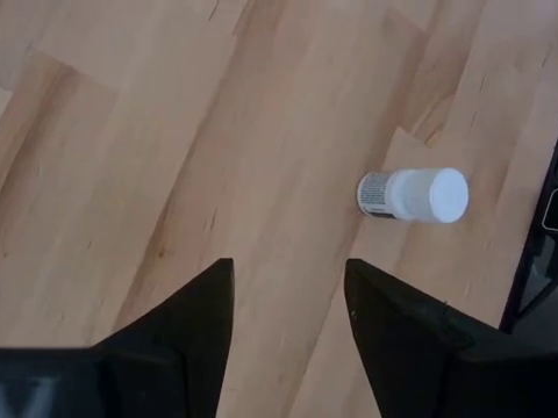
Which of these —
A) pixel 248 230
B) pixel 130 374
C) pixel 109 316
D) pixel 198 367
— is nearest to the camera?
pixel 130 374

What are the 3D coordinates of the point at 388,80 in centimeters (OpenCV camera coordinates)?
(8.4, -9.8, 29.3)

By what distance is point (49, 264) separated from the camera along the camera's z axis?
194mm

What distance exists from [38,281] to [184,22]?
168 mm

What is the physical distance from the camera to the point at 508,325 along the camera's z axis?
1.229 feet

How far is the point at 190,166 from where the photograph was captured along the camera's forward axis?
0.23m

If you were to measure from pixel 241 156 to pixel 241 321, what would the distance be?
10.8 cm

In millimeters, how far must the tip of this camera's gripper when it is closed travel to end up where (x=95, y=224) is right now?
142

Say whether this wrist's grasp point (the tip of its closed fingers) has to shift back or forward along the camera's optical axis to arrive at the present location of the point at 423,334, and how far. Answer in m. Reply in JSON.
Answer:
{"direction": "back", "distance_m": 0.043}

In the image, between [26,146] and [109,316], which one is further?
[109,316]

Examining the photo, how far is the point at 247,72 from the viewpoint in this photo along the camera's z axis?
0.24m

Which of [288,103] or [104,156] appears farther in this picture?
[288,103]

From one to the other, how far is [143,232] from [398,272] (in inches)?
7.91

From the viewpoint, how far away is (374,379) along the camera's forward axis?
0.09m

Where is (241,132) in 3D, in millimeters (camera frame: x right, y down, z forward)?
(-24, -48, 240)

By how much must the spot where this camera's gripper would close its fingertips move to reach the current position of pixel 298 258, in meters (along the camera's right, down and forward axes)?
(0.009, 0.014, 0.154)

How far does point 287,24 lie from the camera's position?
0.25 m

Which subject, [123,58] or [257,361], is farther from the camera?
[257,361]

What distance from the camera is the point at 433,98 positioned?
1.033 ft

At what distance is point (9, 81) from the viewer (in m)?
0.18

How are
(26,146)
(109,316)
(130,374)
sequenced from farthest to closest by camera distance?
(109,316), (26,146), (130,374)

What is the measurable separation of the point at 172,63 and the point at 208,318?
18.7 centimetres

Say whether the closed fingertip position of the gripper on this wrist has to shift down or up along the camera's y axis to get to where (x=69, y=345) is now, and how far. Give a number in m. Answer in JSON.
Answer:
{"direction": "down", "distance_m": 0.055}

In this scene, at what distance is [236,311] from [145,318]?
18.4 cm

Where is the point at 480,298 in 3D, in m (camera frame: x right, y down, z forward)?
(0.187, 0.084, 0.357)

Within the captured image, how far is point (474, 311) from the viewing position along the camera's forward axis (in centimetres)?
35.3

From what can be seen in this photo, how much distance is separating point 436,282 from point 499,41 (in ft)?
0.74
